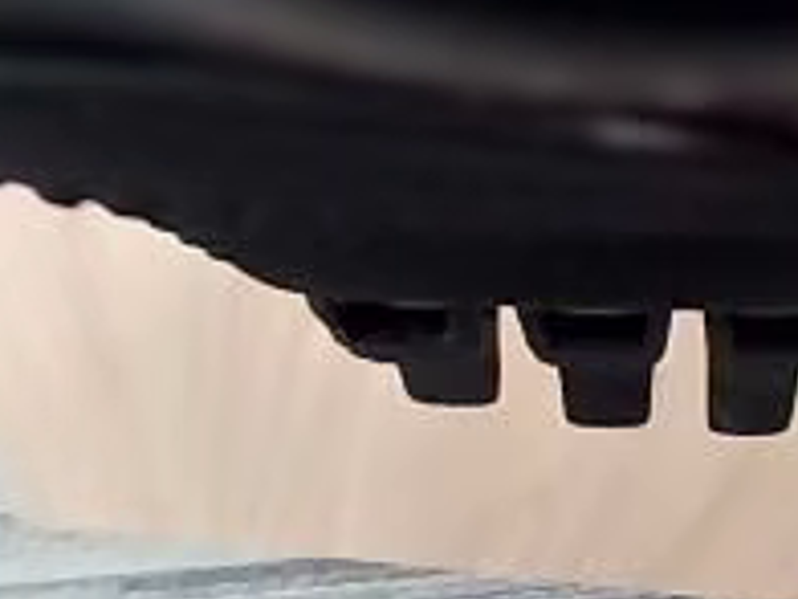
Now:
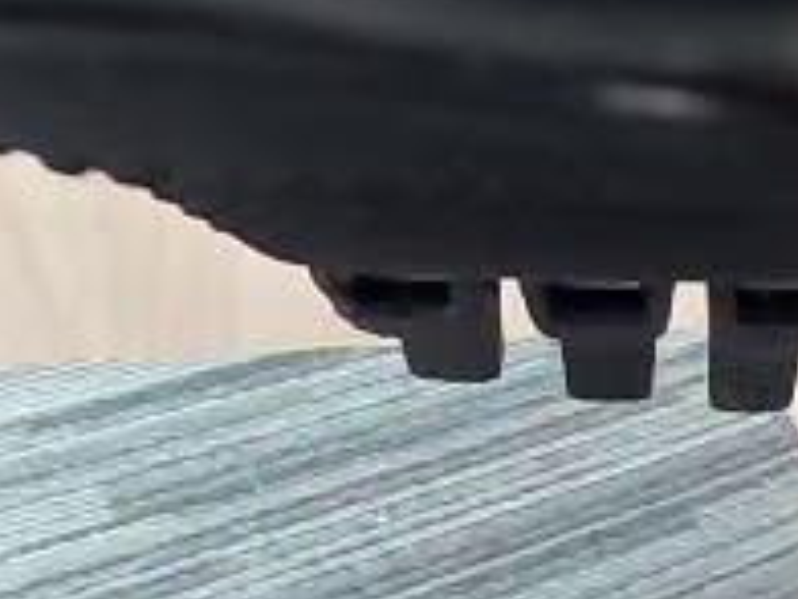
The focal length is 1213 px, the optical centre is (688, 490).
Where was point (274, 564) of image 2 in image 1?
out of view
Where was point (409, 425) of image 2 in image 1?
out of view
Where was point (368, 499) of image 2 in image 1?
out of view
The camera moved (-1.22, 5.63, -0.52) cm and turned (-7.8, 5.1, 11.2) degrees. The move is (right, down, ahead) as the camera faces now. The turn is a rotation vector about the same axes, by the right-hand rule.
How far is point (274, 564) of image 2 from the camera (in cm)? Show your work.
Match in image 1: out of view, so can't triangulate
Estimated depth: about 60.1 cm
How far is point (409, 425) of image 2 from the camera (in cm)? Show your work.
Match in image 1: out of view, so can't triangulate
Estimated depth: about 63.9 cm
